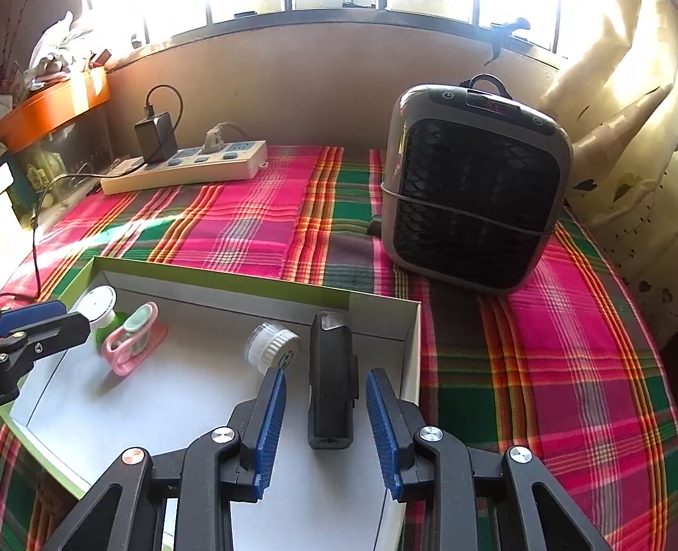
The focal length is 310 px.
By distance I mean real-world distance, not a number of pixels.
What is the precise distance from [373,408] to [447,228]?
0.122 metres

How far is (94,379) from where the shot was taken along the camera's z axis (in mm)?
145

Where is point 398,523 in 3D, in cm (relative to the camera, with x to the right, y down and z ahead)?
(2.3, 8.6, 8.0)

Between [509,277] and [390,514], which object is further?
[509,277]

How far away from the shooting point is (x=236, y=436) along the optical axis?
0.073m

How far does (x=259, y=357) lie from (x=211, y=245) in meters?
0.140

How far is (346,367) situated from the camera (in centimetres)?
13.8

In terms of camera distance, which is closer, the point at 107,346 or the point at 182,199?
the point at 107,346

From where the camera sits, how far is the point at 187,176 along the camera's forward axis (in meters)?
0.336

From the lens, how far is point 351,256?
0.769 feet

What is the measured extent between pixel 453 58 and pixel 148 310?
1.562 ft

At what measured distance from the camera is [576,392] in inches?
5.81

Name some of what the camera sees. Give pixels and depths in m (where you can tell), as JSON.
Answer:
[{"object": "white ribbed cap", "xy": [274, 347], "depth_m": 0.142}, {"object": "pale green cap", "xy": [135, 337], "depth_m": 0.151}, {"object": "white power strip", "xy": [187, 164], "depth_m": 0.330}, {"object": "curtain", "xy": [632, 117]}]

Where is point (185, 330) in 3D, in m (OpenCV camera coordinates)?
(-0.100, 0.035, 0.178)

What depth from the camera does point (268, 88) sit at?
412mm

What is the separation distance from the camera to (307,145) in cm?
42.3

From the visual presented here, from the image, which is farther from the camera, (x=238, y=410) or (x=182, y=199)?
(x=182, y=199)

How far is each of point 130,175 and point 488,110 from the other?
42.2cm
